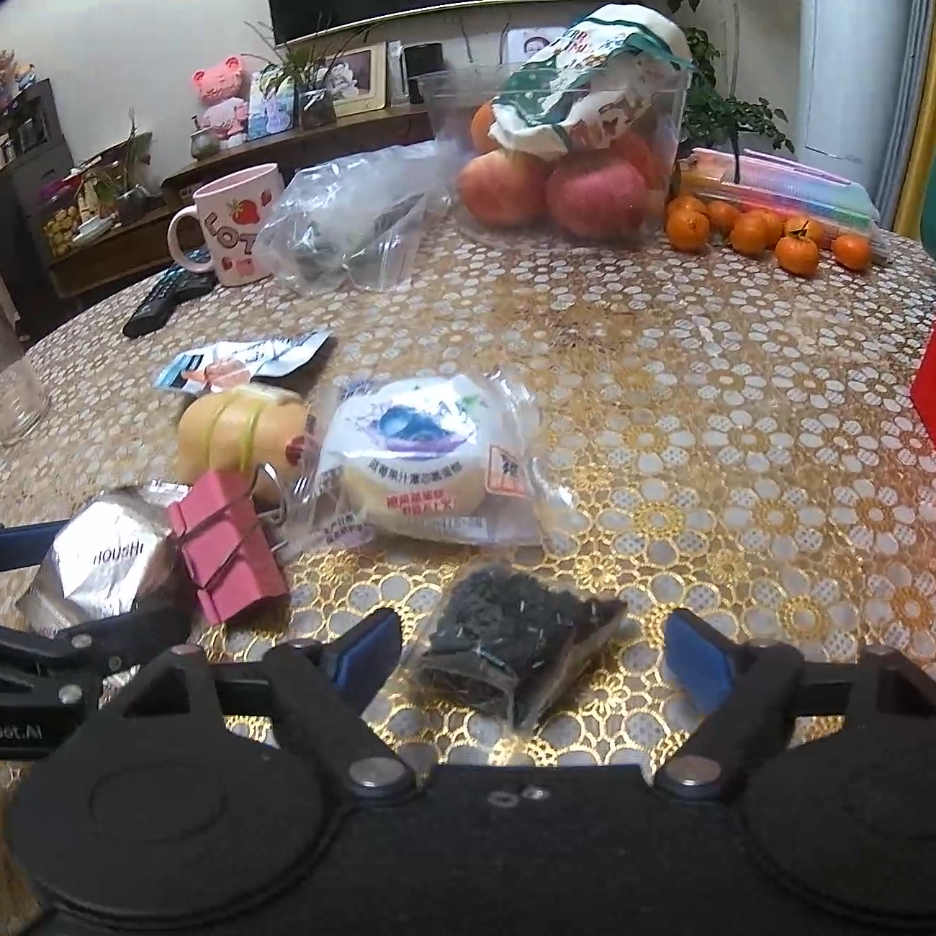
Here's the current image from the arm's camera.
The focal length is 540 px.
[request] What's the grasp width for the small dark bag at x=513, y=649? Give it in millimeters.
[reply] The true width of the small dark bag at x=513, y=649 is 45 millimeters.
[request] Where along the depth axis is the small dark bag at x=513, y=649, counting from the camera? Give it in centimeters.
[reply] The small dark bag at x=513, y=649 is at a depth of 14.3 centimeters.
